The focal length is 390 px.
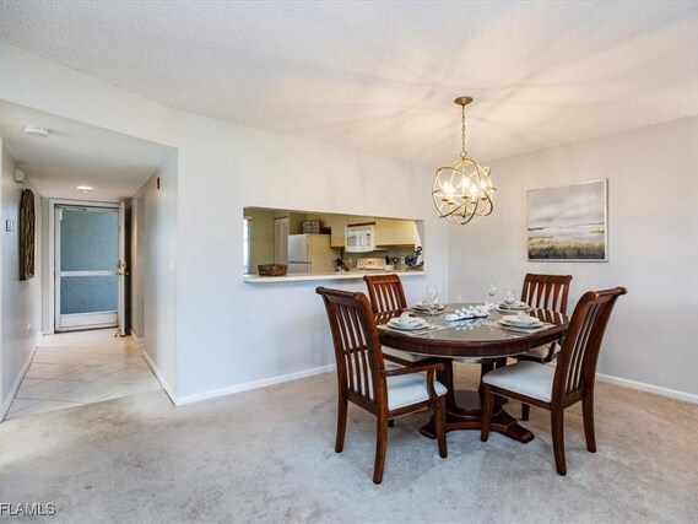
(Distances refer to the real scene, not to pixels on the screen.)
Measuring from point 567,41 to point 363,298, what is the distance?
5.67 ft

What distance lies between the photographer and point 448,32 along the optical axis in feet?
6.54

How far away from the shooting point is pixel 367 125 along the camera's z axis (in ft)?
11.2

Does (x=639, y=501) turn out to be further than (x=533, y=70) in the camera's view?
No

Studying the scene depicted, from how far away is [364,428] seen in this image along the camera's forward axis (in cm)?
267

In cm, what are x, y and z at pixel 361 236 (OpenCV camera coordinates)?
(19, -39, 592)

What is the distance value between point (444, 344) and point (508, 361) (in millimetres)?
2505

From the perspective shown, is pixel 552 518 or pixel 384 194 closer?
pixel 552 518

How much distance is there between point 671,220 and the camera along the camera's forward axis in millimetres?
3240

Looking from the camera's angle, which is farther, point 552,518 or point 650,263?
point 650,263

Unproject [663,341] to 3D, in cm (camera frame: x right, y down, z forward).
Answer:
(270, 68, 328)

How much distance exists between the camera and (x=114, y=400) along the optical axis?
3283 mm

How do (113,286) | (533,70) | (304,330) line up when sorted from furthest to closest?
(113,286) → (304,330) → (533,70)

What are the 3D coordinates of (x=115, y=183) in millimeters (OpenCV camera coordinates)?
(-2677, -904, 4632)

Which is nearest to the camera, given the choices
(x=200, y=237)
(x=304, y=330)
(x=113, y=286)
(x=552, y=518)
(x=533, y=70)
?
(x=552, y=518)

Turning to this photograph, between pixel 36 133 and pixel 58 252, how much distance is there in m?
4.06

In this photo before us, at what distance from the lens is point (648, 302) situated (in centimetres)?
337

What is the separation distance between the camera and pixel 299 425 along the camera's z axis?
109 inches

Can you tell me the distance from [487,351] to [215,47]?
220 centimetres

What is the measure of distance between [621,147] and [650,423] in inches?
93.3

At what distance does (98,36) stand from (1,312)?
2.11 metres

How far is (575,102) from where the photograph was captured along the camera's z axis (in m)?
2.86

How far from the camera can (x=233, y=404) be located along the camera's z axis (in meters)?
3.16
